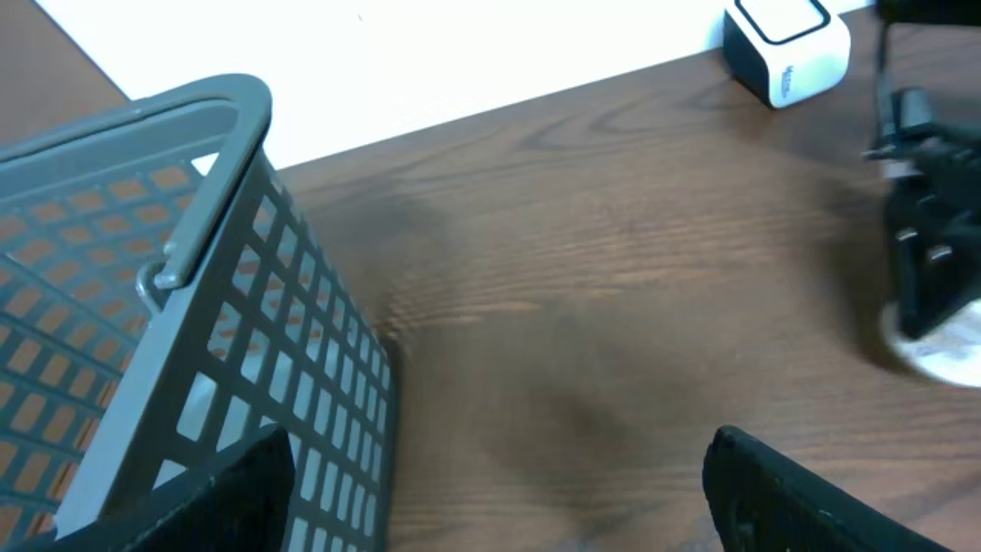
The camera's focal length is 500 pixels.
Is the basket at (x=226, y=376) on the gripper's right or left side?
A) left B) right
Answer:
A
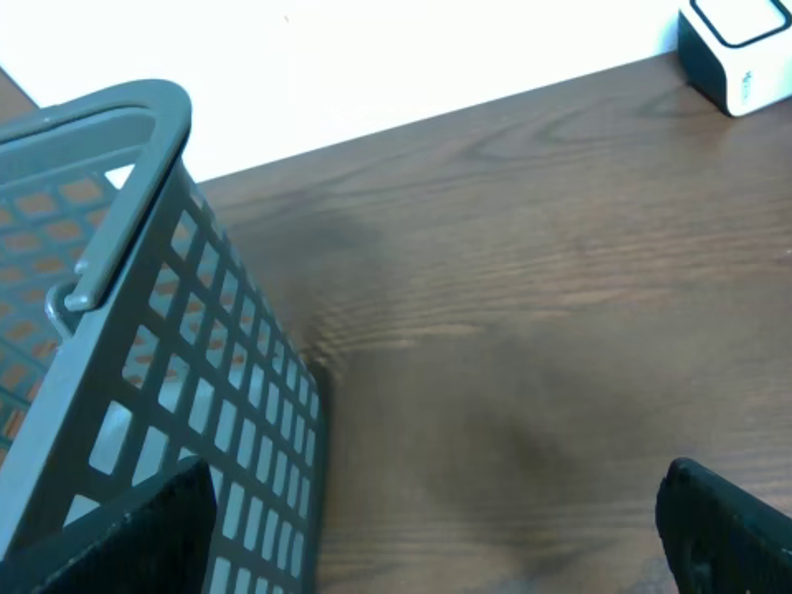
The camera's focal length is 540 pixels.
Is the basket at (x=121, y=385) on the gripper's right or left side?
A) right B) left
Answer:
B
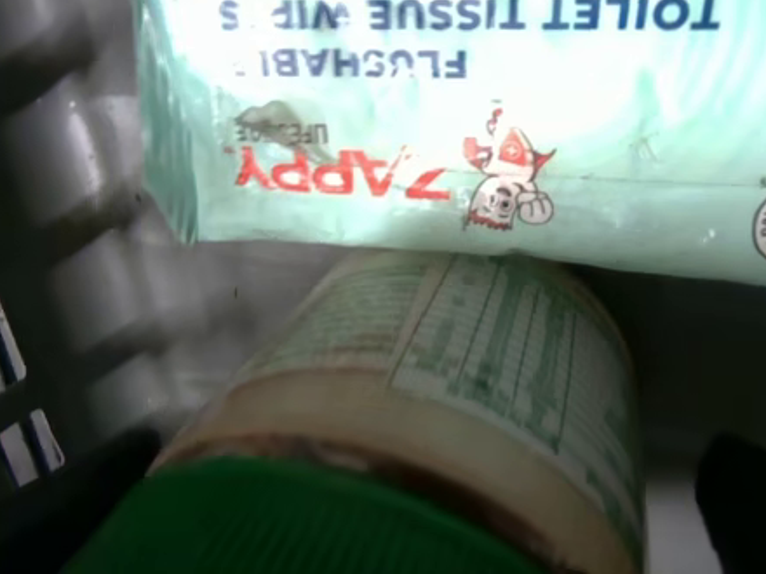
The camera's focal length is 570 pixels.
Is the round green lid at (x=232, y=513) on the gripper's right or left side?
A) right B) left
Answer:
B
